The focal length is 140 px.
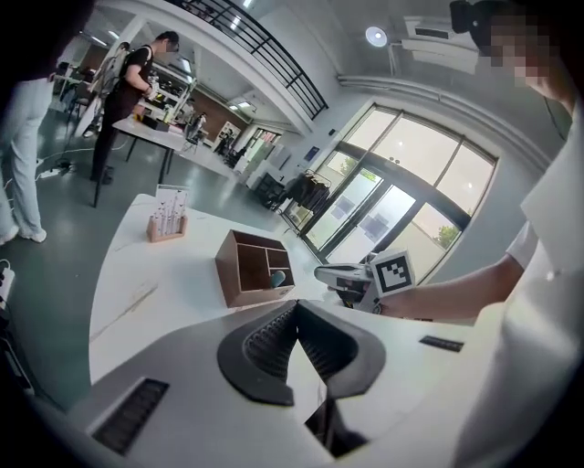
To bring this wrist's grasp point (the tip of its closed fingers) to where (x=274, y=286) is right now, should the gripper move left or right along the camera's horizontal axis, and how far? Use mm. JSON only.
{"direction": "left", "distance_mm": 59}

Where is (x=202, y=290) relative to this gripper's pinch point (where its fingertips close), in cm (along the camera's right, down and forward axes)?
(-22.3, 8.2, 16.8)

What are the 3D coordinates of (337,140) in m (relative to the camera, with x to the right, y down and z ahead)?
(1.205, -2.556, 3.301)

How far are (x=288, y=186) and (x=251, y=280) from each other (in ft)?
10.982

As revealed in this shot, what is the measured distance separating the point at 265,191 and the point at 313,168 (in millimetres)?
1537

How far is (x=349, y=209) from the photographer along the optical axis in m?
2.998

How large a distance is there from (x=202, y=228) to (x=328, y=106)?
5.358 m

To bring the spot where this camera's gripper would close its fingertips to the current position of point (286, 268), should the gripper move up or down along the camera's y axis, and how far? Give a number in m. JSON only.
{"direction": "down", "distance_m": 0.058}

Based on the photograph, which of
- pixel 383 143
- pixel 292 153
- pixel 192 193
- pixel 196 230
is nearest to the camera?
pixel 196 230

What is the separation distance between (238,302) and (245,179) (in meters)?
4.991

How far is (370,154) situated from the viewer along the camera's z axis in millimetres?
2808

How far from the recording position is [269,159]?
162.86 inches

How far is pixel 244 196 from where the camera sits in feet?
11.637

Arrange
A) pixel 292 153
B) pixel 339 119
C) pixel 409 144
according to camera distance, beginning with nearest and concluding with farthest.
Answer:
pixel 409 144 < pixel 339 119 < pixel 292 153

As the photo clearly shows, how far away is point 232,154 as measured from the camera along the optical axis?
555.4 centimetres

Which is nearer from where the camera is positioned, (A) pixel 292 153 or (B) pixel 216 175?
(B) pixel 216 175

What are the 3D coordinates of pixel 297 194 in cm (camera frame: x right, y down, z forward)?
(10.8, -93.3, 324.8)

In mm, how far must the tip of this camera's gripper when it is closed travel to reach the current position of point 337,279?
170

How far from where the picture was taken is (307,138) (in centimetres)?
378.8

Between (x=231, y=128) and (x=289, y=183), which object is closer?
(x=289, y=183)

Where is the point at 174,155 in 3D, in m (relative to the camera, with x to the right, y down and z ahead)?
(-2.998, -1.950, 2.578)

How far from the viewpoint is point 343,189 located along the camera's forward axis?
3.160 m

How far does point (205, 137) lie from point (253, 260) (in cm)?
708.4

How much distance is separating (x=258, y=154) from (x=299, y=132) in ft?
5.364

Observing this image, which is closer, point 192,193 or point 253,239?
point 253,239

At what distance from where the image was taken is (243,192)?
3.785 meters

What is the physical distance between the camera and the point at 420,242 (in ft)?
6.744
